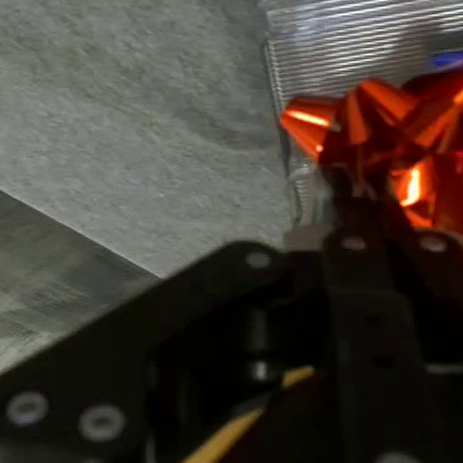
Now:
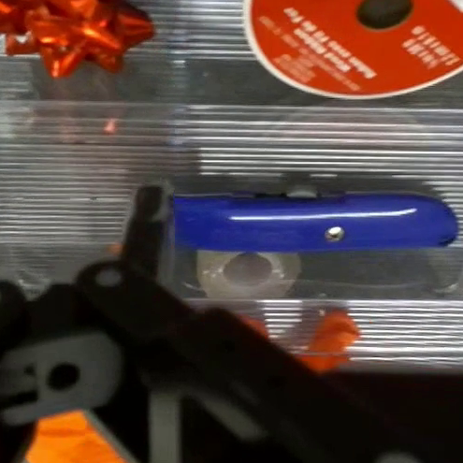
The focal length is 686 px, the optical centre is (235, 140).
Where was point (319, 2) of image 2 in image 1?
out of view
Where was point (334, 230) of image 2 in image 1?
out of view
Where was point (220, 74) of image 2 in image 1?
out of view
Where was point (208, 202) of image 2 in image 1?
out of view
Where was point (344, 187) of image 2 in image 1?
out of view
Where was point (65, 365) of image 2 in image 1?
on the gripper
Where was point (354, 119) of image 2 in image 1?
out of view
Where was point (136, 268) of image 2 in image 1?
on the gripper
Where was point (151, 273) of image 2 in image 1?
on the gripper
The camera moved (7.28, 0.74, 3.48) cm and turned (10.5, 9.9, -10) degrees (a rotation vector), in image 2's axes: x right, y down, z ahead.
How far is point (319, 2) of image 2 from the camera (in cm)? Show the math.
In image 1: out of view, so can't triangulate
Depth by eye ≈ 23.3 cm
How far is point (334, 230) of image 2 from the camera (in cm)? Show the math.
In image 1: out of view, so can't triangulate
Depth by eye ≈ 29.2 cm
